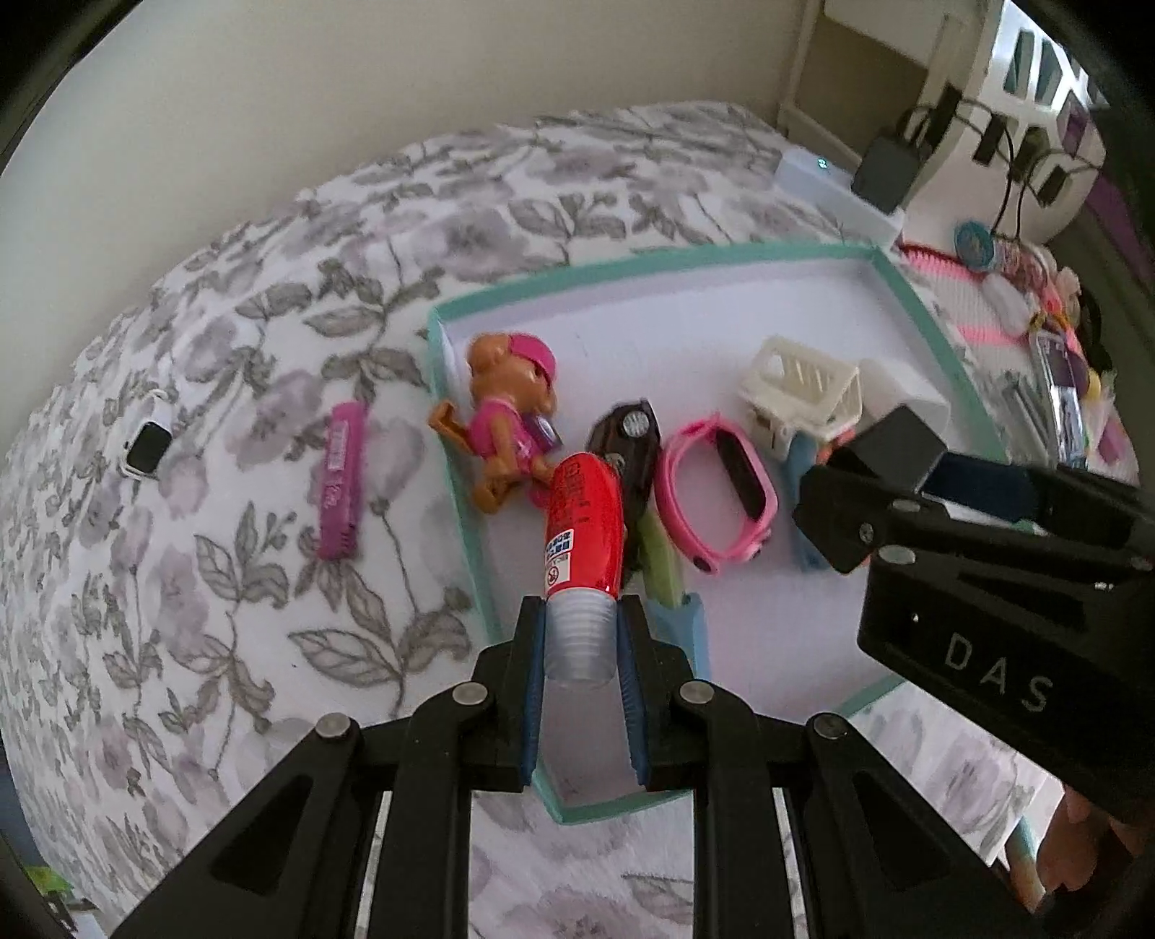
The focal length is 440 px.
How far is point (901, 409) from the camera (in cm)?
12.1
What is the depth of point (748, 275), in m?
0.229
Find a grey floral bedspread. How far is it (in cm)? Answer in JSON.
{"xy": [206, 552], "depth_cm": 19.1}
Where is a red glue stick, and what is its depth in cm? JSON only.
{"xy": [583, 519], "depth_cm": 13.0}
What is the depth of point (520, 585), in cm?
18.3
